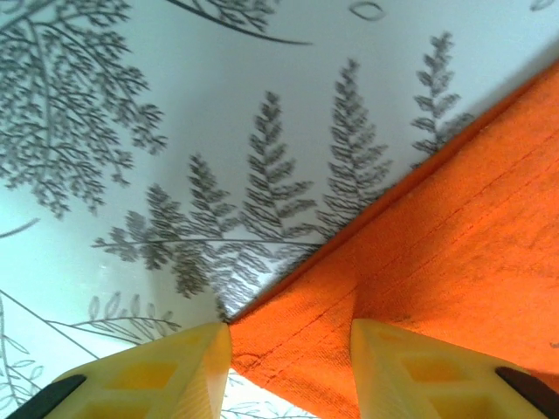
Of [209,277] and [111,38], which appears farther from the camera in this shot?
[209,277]

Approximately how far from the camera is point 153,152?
0.243 feet

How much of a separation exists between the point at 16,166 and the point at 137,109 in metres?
0.030

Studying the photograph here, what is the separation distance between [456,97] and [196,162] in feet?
0.196

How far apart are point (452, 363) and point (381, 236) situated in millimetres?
31

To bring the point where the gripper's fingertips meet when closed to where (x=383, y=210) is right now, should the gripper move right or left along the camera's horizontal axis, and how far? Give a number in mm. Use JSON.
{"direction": "right", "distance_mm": 23}

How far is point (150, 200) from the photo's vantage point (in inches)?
3.08

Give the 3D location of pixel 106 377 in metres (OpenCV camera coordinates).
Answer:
(-0.033, 0.031, 0.063)

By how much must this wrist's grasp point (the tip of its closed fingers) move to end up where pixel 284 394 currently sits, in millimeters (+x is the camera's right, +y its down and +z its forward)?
(-1, 21, 8)

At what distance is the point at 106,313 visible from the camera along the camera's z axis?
0.290ft

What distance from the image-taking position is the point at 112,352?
0.305ft

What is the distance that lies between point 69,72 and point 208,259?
50 mm

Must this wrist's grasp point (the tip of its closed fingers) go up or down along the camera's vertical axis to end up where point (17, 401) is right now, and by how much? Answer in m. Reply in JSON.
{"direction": "down", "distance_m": 0.020}

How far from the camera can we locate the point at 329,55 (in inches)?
2.75

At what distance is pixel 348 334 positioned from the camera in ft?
0.312

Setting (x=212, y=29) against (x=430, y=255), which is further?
(x=430, y=255)

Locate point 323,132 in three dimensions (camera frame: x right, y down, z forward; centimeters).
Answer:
(0.9, -1.7, 7.5)

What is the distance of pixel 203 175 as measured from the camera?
7.7cm

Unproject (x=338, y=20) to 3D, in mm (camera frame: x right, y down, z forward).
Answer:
(11, -38, 67)

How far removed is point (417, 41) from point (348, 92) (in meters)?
0.017

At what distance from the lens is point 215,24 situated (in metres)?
0.066

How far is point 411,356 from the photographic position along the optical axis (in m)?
0.070

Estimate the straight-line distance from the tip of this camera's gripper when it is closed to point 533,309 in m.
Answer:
0.071

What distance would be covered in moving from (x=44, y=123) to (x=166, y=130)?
0.025 meters
